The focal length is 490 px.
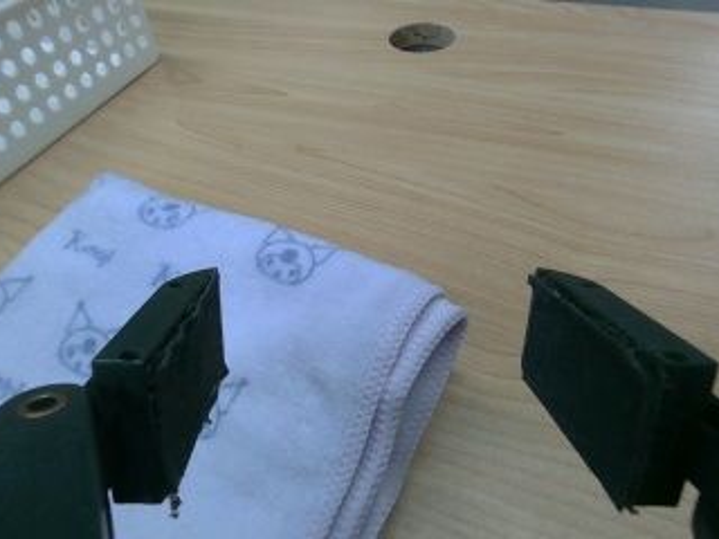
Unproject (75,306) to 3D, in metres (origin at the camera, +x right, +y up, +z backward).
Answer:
(-0.105, -0.014, -0.174)

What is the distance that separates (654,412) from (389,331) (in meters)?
0.080

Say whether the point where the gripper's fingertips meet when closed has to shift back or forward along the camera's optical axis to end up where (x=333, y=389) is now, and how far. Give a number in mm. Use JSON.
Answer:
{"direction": "forward", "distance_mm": 26}

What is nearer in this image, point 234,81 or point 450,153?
point 450,153

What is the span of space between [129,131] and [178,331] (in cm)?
28.2

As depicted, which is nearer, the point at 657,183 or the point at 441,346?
the point at 441,346

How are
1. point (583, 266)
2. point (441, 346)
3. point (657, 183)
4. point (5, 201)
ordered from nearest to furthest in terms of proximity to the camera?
point (441, 346)
point (583, 266)
point (657, 183)
point (5, 201)

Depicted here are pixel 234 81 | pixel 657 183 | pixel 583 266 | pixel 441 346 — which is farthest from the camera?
pixel 234 81

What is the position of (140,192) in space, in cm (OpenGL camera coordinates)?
(-8.8, 3.1, -19.1)

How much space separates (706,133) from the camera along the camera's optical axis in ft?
0.898

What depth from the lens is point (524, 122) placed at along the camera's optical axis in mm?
291

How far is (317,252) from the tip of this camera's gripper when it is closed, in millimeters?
61

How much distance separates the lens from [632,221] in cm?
23.4

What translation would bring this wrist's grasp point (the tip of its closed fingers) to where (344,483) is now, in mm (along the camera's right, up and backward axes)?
(-6, -51, -18)

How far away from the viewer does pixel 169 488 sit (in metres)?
0.070

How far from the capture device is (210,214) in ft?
0.593

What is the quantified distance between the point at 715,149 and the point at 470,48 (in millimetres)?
169

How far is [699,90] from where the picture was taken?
302mm

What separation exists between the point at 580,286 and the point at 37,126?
1.066 ft

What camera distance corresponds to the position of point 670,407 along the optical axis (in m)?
0.067

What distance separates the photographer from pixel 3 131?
27.1 cm

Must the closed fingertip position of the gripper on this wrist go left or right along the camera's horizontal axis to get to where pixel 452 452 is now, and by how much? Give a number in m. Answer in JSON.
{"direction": "right", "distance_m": 0.029}

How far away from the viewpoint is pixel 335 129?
29.7cm

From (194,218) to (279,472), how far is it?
9.6cm

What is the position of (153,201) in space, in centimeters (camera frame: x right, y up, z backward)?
(-8.0, 2.7, -18.5)

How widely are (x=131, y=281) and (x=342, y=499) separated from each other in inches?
4.18

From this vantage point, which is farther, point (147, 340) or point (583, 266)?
point (583, 266)
